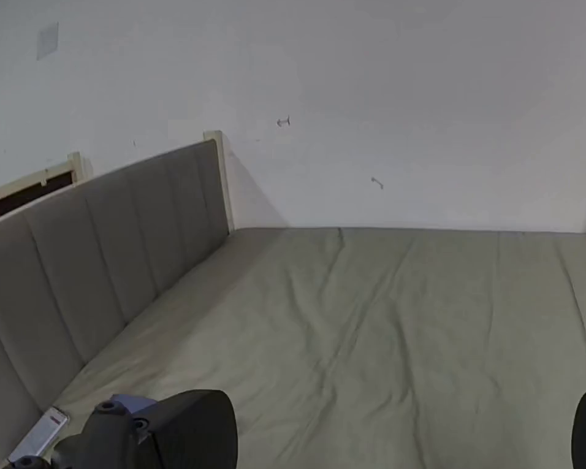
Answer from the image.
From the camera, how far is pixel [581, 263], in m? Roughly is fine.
0.78
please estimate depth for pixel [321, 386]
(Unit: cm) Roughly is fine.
57
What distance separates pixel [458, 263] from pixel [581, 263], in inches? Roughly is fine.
16
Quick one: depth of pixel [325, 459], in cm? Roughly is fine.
44
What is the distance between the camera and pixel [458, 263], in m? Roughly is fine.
0.91
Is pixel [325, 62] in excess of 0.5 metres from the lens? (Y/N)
Y.
